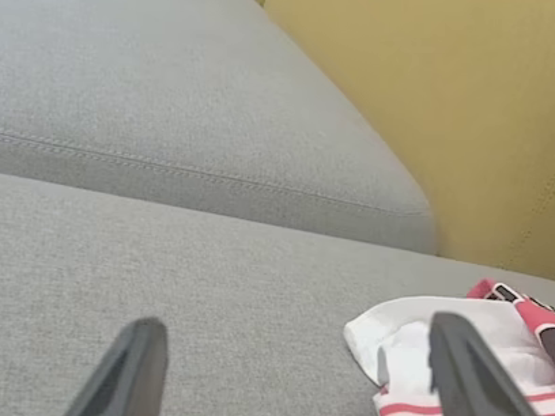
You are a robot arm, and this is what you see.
the spot at (289, 192) distance to camera	651 mm
depth of the spot at (182, 267)	373 mm
the spot at (125, 245) depth (from camera)	379 mm
closest between the spot at (510, 3) and the spot at (301, 21)	the spot at (510, 3)
3D dist the spot at (510, 3) to the spot at (125, 245)	592 mm
viewer distance to the spot at (146, 224)	421 mm
the spot at (514, 97) observed depth	736 mm
